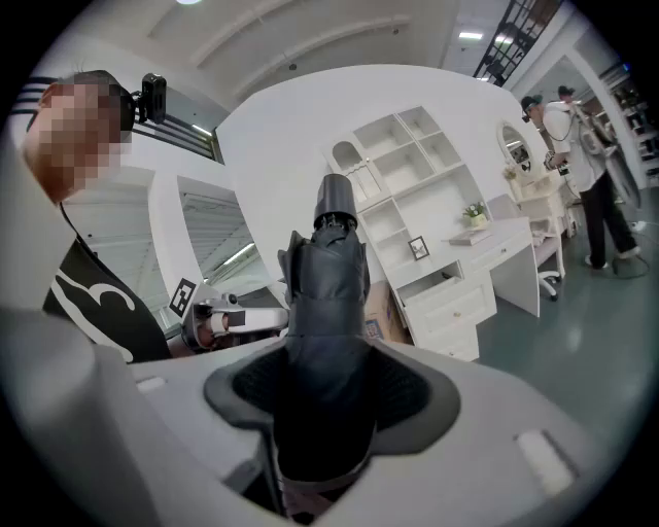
(1) How far is the folded black umbrella at (327, 309) from where the picture was taken? (Unit: cm)
Solution: 9.5 cm
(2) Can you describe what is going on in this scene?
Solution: A gripper in the foreground is holding a dark object upright in a large indoor space with white furniture, including a desk with shelves above it. A person wearing a head-mounted device is on the left, and other people are in the background on the right. The floor is a smooth grey-green and the walls are white.
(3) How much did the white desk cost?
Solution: I can't tell the desk's price from the photo.
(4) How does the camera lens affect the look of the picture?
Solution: The wide fisheye lens bends straight lines and leaves the corners black.
